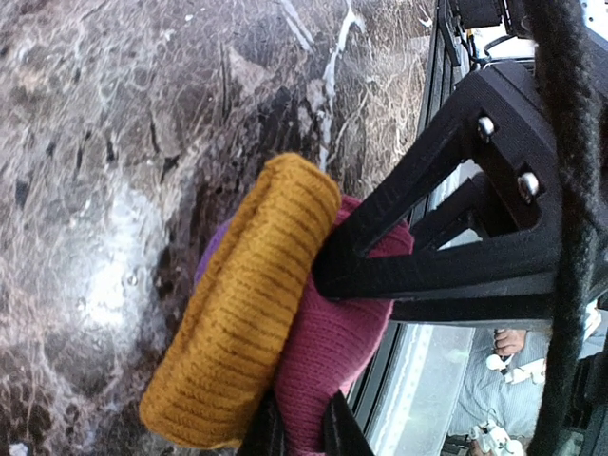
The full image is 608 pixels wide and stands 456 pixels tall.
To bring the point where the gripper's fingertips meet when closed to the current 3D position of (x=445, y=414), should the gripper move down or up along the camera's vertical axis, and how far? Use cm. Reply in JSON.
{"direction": "down", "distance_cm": 22.9}

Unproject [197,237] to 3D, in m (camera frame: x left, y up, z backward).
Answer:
(0.024, -0.002, -0.078)

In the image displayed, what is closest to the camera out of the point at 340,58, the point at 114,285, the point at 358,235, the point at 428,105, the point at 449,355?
the point at 114,285

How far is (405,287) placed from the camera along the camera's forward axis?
74mm

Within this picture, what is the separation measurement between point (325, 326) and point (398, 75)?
0.544 feet

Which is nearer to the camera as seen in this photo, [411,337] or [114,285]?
[114,285]

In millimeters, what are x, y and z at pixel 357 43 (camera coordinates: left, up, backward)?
(-30, 90, -139)

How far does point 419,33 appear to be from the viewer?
22.5cm

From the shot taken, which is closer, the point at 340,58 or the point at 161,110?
the point at 161,110

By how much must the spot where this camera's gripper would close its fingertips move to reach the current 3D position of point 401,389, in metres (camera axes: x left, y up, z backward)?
(-0.072, -0.062, -0.114)

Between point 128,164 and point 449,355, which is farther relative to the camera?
point 449,355

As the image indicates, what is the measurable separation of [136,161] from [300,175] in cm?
3.7

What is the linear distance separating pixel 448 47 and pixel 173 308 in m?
0.380

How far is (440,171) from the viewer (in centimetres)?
8.0

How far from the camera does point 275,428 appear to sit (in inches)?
2.57

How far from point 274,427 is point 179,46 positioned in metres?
0.094

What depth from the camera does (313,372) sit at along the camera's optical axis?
7.7cm

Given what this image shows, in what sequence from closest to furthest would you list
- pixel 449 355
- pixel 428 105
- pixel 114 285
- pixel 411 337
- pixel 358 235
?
pixel 114 285, pixel 358 235, pixel 411 337, pixel 428 105, pixel 449 355

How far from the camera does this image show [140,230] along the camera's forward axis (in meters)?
0.066

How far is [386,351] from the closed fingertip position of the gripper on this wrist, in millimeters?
107

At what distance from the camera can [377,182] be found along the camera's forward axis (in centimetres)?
15.8

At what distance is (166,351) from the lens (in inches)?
2.80

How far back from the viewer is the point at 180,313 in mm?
75

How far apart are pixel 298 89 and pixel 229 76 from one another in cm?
3.1

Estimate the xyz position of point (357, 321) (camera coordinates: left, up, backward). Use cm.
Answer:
(-1.6, -2.4, -8.3)

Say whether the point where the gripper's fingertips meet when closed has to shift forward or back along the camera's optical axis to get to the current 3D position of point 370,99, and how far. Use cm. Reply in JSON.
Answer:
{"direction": "forward", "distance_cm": 5.9}
